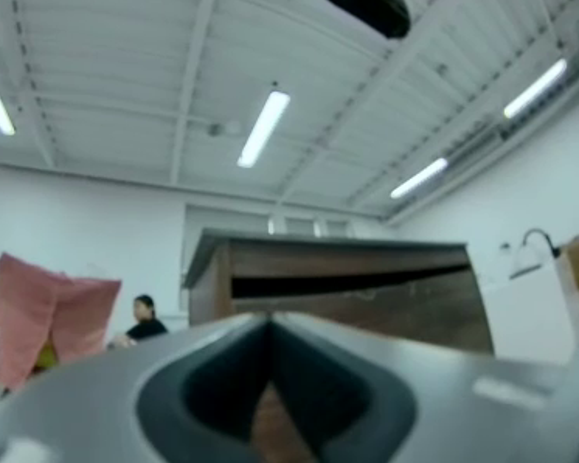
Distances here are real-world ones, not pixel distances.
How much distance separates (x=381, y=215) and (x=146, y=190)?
5.035 metres

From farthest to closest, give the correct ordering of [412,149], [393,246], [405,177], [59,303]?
[405,177]
[412,149]
[59,303]
[393,246]

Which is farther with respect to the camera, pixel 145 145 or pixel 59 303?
pixel 145 145

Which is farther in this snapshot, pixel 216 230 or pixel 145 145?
pixel 145 145

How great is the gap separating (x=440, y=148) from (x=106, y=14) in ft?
15.030

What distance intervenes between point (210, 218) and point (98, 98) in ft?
7.745

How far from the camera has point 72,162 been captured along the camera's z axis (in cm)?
253.3

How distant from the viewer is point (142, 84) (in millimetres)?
1847

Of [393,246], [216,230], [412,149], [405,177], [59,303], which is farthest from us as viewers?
[405,177]

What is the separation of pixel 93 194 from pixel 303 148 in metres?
3.210

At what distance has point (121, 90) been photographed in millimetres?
1836

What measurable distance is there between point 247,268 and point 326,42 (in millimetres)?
2398

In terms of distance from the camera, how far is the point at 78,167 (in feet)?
8.421

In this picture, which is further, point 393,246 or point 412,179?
point 412,179

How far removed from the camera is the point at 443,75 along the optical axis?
2235 millimetres

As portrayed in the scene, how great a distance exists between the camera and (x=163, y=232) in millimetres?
3122

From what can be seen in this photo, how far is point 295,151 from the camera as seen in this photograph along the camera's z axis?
3.286m

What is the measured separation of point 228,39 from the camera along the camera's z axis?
1634 millimetres

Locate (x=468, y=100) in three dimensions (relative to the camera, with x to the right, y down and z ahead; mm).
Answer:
(2605, -1767, 2609)

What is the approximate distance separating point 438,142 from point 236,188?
3.362 metres

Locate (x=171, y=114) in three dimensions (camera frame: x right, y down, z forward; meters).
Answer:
(-1.334, -1.318, 2.230)

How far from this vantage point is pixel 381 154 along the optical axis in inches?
142.43

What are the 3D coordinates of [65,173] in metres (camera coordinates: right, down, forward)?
(-3.384, -0.790, 2.553)
